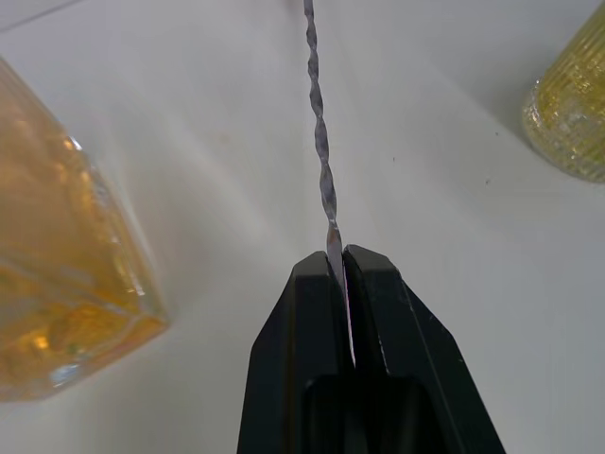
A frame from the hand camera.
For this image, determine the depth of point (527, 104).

That's 18.7 cm.

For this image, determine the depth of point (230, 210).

That's 17.1 cm.

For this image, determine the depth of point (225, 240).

That's 16.4 cm.

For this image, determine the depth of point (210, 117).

That's 19.1 cm.

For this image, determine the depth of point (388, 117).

That's 19.1 cm.

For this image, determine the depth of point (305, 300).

That's 7.0 cm.

